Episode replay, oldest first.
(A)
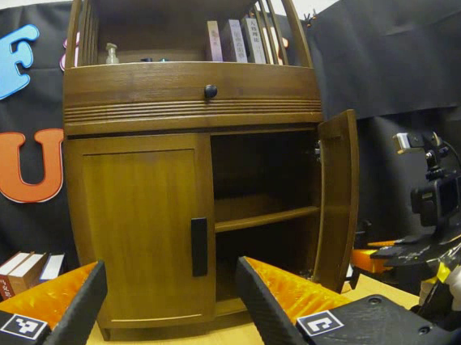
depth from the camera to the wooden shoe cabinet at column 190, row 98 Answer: The depth is 45 centimeters.
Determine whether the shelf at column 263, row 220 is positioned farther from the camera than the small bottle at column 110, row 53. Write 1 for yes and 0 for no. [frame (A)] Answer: 0
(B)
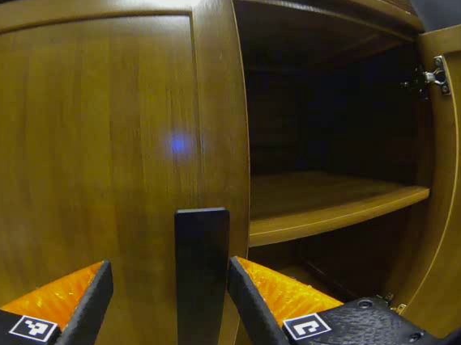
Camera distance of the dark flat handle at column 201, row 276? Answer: 15 centimeters or so.
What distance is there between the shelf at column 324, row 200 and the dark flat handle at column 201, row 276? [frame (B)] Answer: About 17 centimeters apart.
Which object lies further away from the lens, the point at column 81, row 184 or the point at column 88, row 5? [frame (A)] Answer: The point at column 88, row 5, it's more distant.
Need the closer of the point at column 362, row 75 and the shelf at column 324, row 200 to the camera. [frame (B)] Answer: The shelf at column 324, row 200 sits closer.
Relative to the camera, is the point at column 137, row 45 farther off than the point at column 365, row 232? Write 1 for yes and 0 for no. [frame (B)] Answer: 0
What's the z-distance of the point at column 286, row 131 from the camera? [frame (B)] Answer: Roughly 54 centimeters.
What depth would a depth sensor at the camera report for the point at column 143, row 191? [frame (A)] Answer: It's roughly 44 centimeters from the lens.
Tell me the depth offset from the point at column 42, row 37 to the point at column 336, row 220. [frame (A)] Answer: Just about -17 centimeters.
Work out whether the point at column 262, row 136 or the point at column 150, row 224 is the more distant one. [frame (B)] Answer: the point at column 262, row 136
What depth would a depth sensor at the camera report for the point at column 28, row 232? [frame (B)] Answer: Maybe 13 centimeters.
